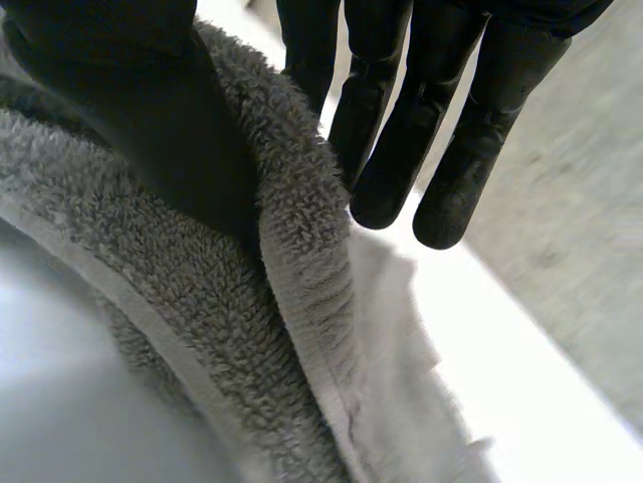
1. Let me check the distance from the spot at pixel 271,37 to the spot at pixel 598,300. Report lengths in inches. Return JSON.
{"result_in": 28.6}
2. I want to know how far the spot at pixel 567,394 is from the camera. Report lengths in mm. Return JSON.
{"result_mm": 444}
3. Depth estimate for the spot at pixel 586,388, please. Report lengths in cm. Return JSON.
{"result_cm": 48.8}
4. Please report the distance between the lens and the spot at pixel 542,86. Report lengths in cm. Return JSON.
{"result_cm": 53.9}
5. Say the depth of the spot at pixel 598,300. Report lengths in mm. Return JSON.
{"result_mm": 501}
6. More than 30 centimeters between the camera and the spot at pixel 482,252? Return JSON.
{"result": true}
